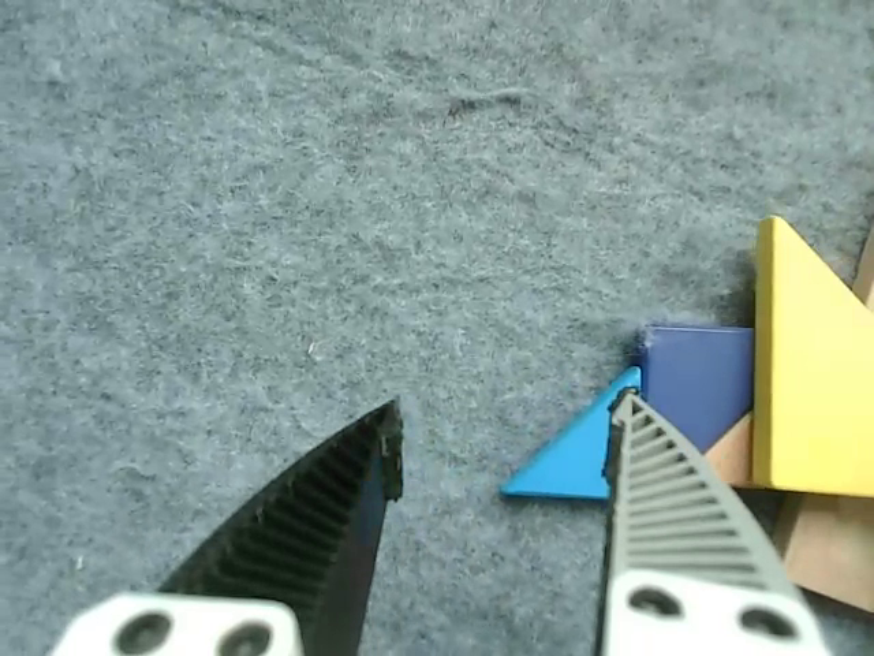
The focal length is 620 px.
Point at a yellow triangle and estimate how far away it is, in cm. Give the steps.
Position in the image: (814, 328)
Edge pixels: (813, 250), (813, 491)
Apparent size = 491 − 250 = 241 px
Actual size ≈ 5.9 cm
Depth = focal length × actual size / apparent size = 620 × 5.9 / 241 = 15.2 cm
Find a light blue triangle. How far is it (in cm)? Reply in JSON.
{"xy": [566, 468], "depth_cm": 15.8}
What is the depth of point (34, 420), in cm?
16.7
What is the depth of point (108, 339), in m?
0.169
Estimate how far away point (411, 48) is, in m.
0.173
